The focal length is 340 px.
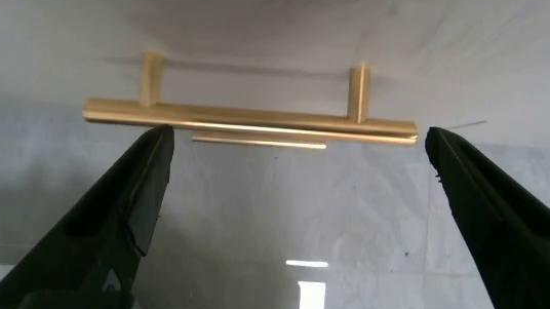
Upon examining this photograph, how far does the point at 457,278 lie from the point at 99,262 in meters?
0.627

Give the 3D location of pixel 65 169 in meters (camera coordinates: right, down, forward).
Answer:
(-0.349, 0.025, 0.559)

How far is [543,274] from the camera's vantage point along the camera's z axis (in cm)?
7.1

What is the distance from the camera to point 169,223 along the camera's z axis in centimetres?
56.2

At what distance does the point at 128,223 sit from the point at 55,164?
57.6 cm

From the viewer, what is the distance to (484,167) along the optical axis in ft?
0.319

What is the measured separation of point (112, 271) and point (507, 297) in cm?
9.7

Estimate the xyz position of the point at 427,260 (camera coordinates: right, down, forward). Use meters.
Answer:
(0.254, 0.176, 0.559)

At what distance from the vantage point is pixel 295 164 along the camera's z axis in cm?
55.8

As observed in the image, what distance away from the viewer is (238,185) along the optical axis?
560 millimetres

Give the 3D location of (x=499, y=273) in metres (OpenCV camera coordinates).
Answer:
(0.058, 0.031, 0.086)

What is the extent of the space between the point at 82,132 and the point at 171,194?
179 mm

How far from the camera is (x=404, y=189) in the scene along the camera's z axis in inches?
21.88

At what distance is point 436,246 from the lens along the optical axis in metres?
0.557

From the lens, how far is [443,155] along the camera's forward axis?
11.3 centimetres

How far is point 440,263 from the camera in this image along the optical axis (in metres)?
0.559

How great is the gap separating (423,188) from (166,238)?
43.5 centimetres
